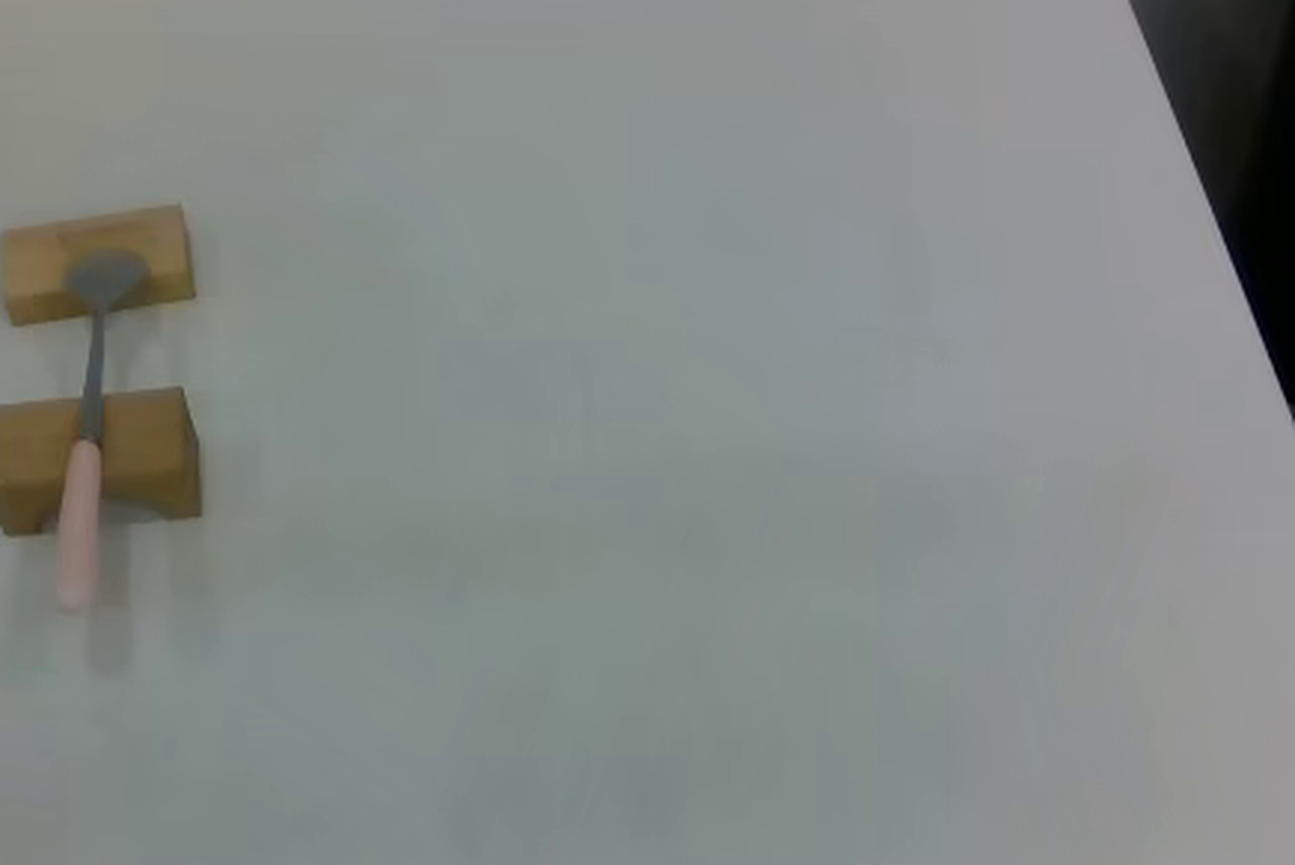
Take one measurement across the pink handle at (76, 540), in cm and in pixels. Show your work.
Real size: about 4.7 cm
Edges: (74, 611), (81, 441)
Size in pixels = sqrt((81 - 74)^2 + (611 - 441)^2) = 170 px
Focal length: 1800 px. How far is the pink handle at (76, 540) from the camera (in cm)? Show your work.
Depth = focal length * real size / size in pixels = 1800 * 4.7 / 170 = 49.8 cm
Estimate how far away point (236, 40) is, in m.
0.613
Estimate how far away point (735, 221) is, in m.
0.560
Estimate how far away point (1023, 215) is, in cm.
55.4
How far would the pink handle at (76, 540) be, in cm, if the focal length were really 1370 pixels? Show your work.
Depth = focal length * real size / size in pixels = 1370 * 4.7 / 170 = 37.9 cm
